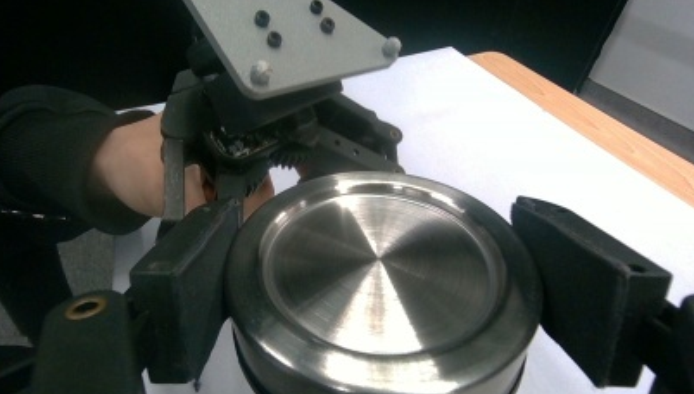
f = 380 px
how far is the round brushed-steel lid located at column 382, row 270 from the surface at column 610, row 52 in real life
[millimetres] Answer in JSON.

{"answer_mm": 2340}

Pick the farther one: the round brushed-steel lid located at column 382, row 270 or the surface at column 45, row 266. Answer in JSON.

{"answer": "surface at column 45, row 266"}

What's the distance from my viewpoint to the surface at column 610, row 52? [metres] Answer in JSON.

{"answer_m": 1.880}

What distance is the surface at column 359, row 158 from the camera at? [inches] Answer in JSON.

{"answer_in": 7.5}

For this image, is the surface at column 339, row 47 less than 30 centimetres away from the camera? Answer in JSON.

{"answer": true}

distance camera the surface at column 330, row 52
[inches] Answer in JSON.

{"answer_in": 5.2}

